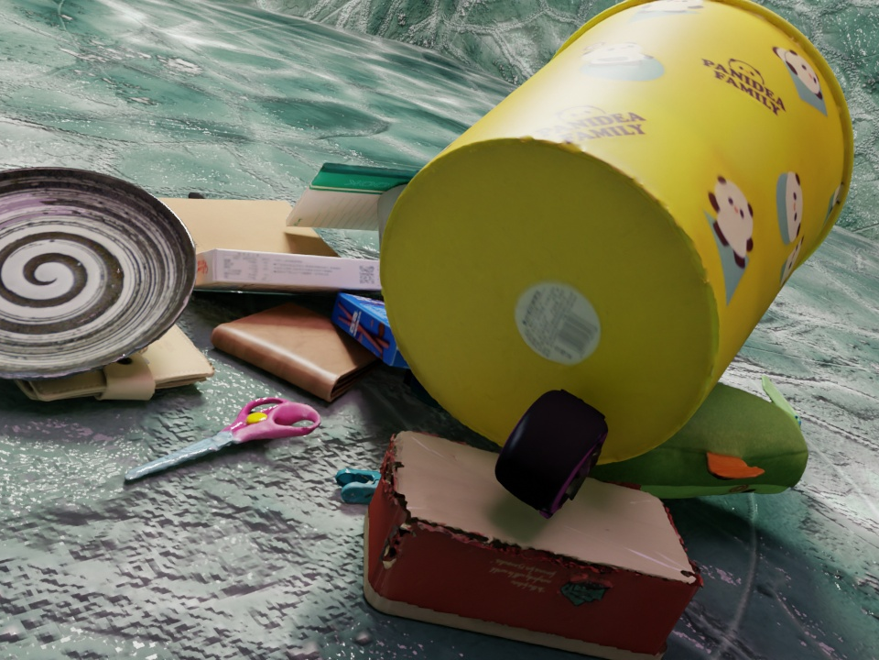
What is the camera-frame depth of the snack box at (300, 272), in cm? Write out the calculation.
Opposite edges: (196, 268), (379, 273)
Real size across the view ≈ 14.9 cm
Size in pixels = √((379 − 196)² + (273 − 268)²) = 183 px
Focal length ≈ 840 px
Distance from the camera = focal length × real size / size in pixels = 840 × 14.9 / 183 = 68.4 cm
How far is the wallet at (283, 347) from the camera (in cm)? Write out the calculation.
Opposite edges: (220, 324), (350, 387)
Real size across the view ≈ 10.9 cm
Size in pixels = √((350 − 220)² + (387 − 324)²) = 144 px
Distance from the camera = focal length × real size / size in pixels = 840 × 10.9 / 144 = 63.6 cm
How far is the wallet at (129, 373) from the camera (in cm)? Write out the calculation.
Opposite edges: (34, 400), (194, 345)
Real size across the view ≈ 10.7 cm
Size in pixels = √((194 − 34)² + (400 − 345)²) = 169 px
Distance from the camera = focal length × real size / size in pixels = 840 × 10.7 / 169 = 53.2 cm
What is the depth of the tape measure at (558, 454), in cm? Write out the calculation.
Opposite edges: (584, 401), (518, 499)
Real size across the view ≈ 5.7 cm
Size in pixels = √((584 − 518)² + (499 − 401)²) = 118 px
Distance from the camera = focal length × real size / size in pixels = 840 × 5.7 / 118 = 40.6 cm
